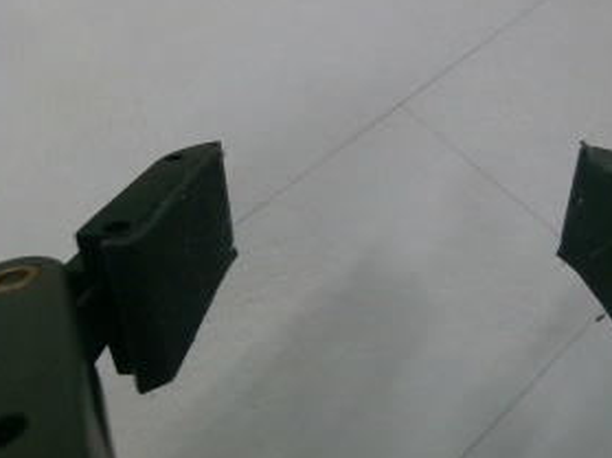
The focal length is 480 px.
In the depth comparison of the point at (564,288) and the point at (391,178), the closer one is the point at (564,288).
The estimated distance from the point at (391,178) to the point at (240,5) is 10.7 cm.
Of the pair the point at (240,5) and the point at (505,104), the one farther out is the point at (240,5).
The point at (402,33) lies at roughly 18.0 cm from the camera.
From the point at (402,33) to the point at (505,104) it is 5.1 cm.
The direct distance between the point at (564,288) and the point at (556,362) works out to 2.1 cm.
